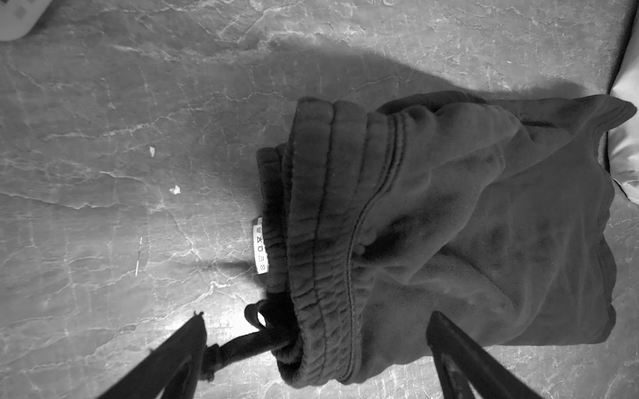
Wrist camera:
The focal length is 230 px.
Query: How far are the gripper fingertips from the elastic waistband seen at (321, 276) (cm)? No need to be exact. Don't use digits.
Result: Four centimetres.
